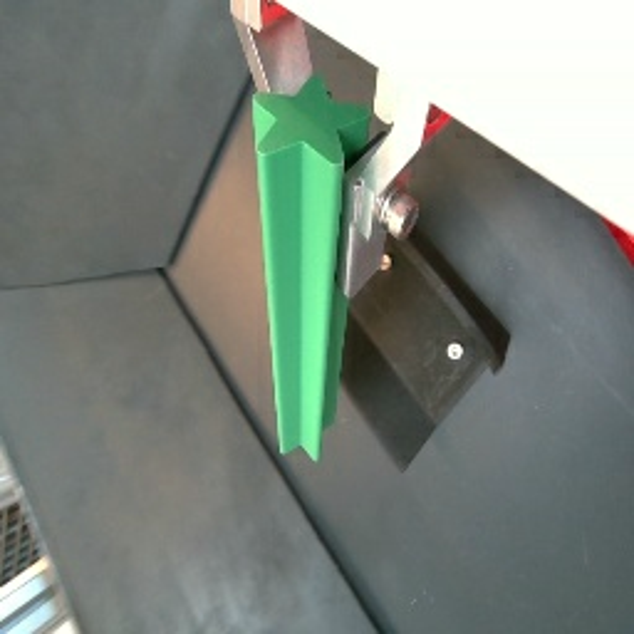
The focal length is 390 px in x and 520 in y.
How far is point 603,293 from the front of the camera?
25.0 centimetres

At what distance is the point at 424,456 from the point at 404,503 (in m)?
0.040

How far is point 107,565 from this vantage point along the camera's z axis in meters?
0.362

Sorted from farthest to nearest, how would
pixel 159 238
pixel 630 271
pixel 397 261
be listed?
pixel 159 238 > pixel 397 261 > pixel 630 271

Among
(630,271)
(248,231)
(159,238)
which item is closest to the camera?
(630,271)

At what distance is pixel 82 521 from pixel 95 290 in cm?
19.0

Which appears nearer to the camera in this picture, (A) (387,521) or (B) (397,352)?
(B) (397,352)

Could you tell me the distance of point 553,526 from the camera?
10.98 inches

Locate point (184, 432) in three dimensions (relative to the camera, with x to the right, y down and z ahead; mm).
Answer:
(-130, 90, 401)

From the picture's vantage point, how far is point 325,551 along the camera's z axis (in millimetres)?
371

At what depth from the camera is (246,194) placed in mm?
388

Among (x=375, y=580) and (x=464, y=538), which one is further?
(x=375, y=580)

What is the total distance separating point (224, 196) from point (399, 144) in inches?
12.85

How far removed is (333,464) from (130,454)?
0.207 m

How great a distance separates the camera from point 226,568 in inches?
14.32

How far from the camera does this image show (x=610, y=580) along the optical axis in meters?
0.265

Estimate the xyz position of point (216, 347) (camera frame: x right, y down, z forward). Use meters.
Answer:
(-0.104, 0.026, 0.431)

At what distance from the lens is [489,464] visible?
0.976 feet

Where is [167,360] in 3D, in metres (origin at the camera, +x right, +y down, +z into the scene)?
(-0.157, 0.036, 0.425)

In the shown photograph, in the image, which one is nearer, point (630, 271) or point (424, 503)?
point (630, 271)

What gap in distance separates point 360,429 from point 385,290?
0.327 ft

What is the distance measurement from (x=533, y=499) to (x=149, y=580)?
0.335 meters

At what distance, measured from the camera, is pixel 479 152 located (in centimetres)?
27.8
